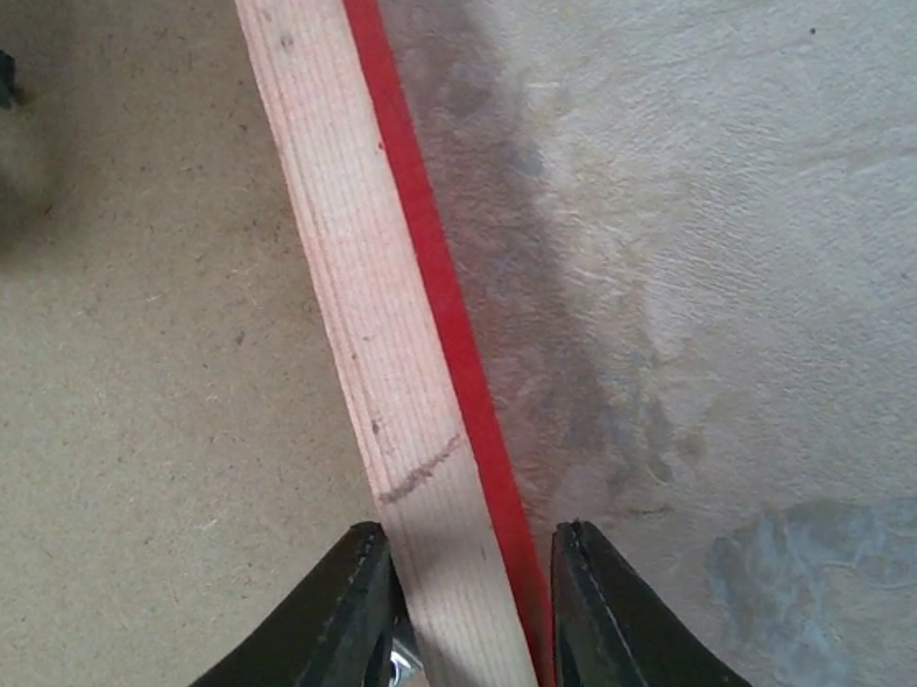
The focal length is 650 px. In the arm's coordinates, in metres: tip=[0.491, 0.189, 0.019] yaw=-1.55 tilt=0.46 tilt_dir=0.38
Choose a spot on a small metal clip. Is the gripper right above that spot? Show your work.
Small metal clip: at (401, 653)
Going straight down, the gripper lands at: (476, 559)
Gap right in the image: about -0.010 m
Gap up in the image: about -0.013 m
Image right, in the arm's axes = (cos(yaw), sin(yaw)) = (cos(-1.55), sin(-1.55)) = (0.021, -1.000)
Image up, in the arm's axes = (-sin(yaw), cos(yaw)) = (1.000, 0.021)
Move = gap right * image right + gap up * image up = -0.010 * (0.021, -1.000) + (-0.013) * (1.000, 0.021) = (-0.013, 0.010) m
New position = tip + move = (0.491, 0.189) + (-0.013, 0.010) = (0.478, 0.199) m
Distance to move = sqrt((-0.013)^2 + 0.010^2) = 0.016 m
Lined up (within 0.02 m)? 0.016 < 0.02, so yes
